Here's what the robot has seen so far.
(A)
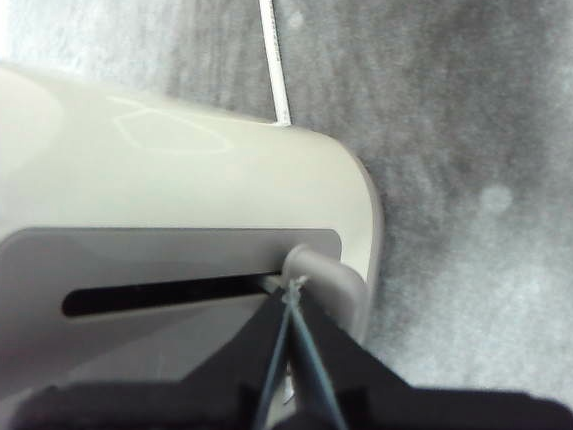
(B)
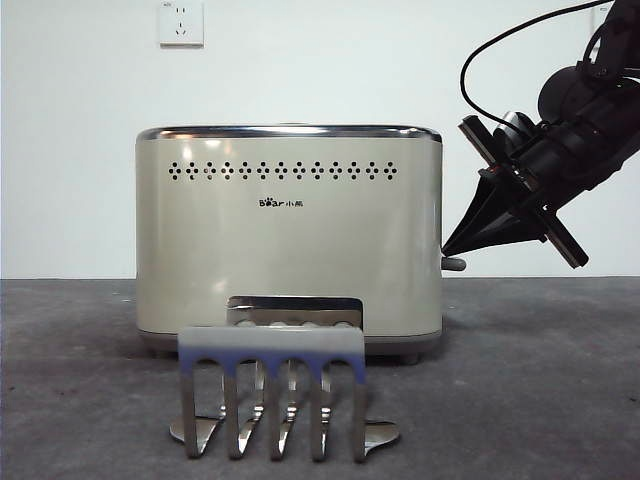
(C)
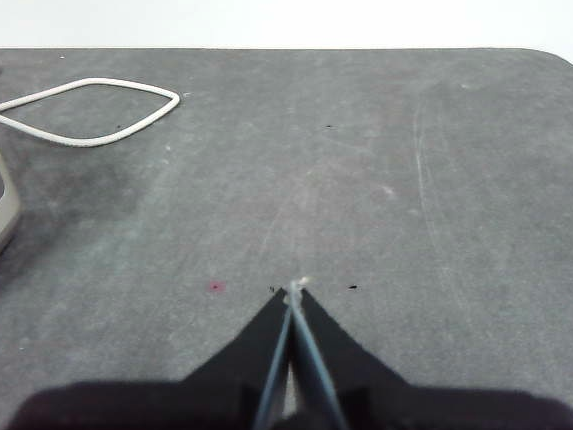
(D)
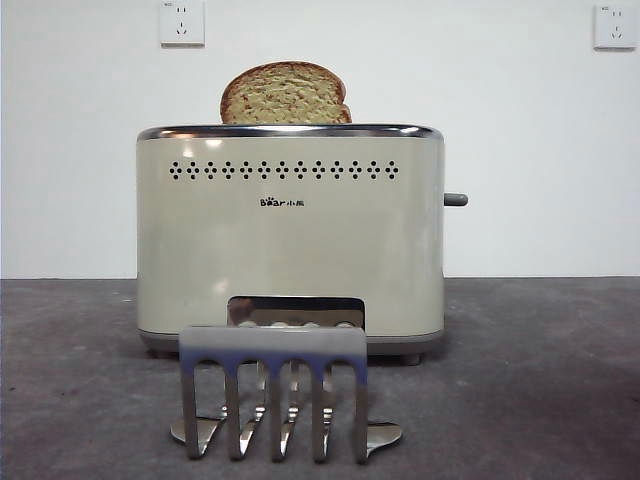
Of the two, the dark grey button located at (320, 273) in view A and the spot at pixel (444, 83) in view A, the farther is the spot at pixel (444, 83) in view A.
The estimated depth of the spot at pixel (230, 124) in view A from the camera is 14.5 cm.
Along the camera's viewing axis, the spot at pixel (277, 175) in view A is 14.3 cm out.
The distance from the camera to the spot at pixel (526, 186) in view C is 38.8 cm.
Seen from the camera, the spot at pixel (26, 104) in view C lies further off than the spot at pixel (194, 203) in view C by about 15.9 cm.
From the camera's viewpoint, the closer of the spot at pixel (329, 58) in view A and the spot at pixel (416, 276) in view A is the spot at pixel (416, 276) in view A.
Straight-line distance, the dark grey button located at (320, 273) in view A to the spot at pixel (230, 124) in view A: 5.5 cm.
